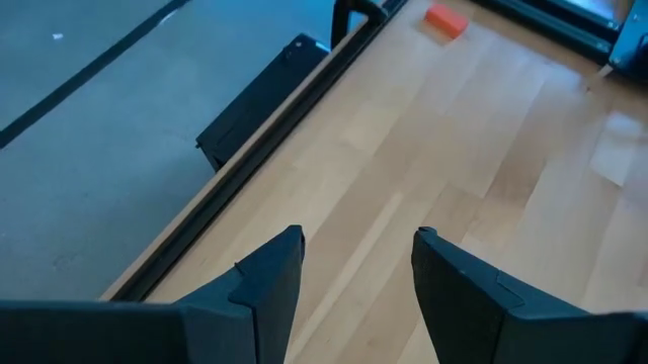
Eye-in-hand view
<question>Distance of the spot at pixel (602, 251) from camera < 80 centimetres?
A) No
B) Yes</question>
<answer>B</answer>
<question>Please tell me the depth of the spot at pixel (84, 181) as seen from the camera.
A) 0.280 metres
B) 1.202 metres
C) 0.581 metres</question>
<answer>B</answer>
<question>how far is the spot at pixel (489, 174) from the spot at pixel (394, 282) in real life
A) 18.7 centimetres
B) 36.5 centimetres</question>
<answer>A</answer>
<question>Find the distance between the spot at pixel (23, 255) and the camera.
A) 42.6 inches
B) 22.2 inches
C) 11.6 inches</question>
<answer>A</answer>
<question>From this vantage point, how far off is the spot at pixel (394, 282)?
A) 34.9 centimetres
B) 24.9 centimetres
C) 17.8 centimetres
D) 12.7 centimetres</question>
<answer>A</answer>
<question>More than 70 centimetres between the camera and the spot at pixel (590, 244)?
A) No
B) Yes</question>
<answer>A</answer>
